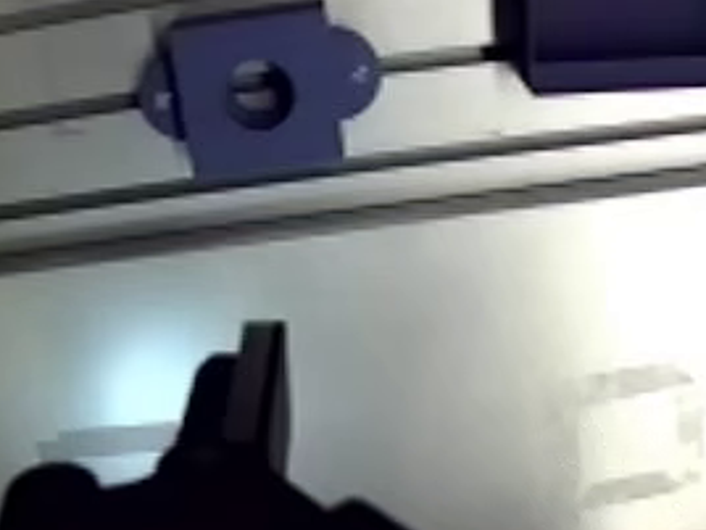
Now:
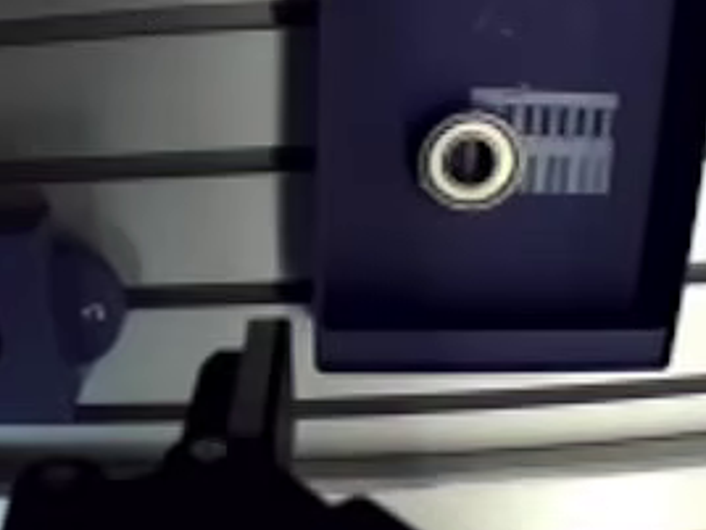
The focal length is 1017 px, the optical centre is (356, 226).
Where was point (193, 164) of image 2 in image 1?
out of view
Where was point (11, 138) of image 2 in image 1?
out of view
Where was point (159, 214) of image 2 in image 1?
[404, 0]
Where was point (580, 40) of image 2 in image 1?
out of view
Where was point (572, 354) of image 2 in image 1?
[703, 76]
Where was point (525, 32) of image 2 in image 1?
out of view
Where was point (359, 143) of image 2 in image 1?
out of view
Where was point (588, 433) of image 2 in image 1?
out of view
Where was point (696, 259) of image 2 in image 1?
out of view
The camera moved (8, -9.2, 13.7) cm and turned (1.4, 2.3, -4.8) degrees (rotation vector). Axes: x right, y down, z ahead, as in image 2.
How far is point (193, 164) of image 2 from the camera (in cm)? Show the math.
Match in image 1: out of view, so can't triangulate
Estimated depth ~ 34.9 cm
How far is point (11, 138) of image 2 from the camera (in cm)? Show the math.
Match in image 1: out of view, so can't triangulate
Estimated depth ~ 33.5 cm
